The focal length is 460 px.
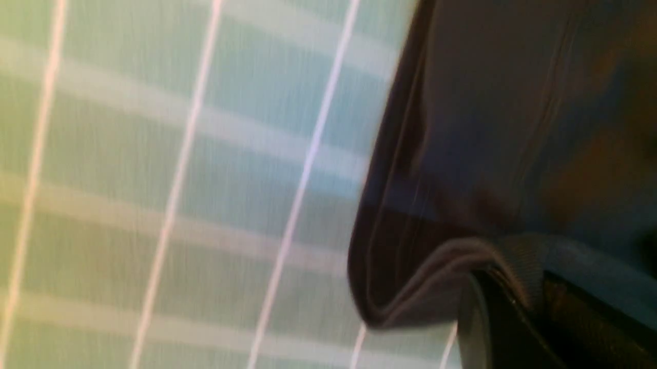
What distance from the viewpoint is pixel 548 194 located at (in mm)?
217

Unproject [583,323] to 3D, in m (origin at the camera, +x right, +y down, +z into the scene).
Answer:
(0.050, 0.026, 0.092)

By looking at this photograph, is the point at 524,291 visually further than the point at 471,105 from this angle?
No

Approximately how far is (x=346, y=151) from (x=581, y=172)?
0.11 m

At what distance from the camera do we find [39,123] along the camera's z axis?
0.536 ft

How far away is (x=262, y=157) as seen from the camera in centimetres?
18.6

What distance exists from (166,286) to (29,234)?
0.174 feet

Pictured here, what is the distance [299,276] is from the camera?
20.4 cm

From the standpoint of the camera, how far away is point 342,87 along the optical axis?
187 mm

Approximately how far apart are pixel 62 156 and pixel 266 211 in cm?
7.7

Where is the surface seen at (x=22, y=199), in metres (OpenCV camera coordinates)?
(-0.111, 0.003, 0.168)

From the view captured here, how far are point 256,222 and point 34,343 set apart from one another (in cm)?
9.8

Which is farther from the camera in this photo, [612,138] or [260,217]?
[612,138]

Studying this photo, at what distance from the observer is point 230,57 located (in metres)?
0.17

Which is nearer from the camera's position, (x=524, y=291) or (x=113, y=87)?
(x=524, y=291)

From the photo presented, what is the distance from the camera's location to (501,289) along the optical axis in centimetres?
10.1

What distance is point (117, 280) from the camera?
0.18 metres

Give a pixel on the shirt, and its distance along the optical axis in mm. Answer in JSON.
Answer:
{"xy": [513, 128], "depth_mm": 207}
